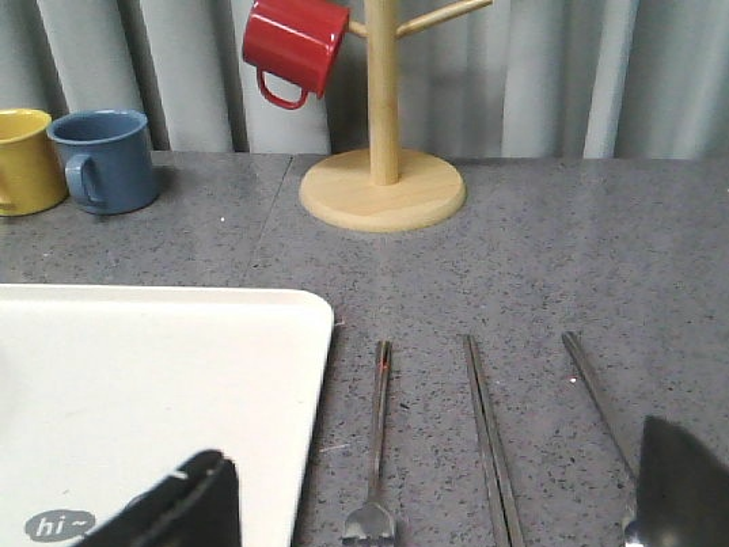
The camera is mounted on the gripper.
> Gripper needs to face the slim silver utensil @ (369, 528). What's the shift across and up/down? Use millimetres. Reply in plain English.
That's 32 millimeters to the left and 133 millimeters down.
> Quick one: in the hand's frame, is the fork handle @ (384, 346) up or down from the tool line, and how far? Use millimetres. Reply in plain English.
The TCP, moving up or down in the gripper's own frame to center on the fork handle @ (384, 346), needs to go 102 millimeters down.
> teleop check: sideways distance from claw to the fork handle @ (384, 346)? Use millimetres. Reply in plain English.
From here, 35 millimeters to the left.
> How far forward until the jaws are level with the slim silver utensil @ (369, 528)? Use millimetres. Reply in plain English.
It's 157 millimeters.
